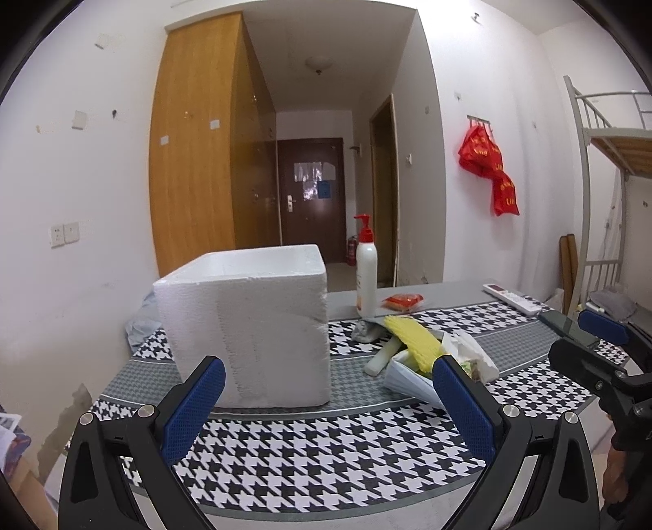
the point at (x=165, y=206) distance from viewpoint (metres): 1.3
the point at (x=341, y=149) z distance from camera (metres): 3.6
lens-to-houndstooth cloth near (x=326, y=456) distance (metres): 0.2
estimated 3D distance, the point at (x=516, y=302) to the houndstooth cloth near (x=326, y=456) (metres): 0.5
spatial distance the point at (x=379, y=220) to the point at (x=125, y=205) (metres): 2.6
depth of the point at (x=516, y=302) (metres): 0.5
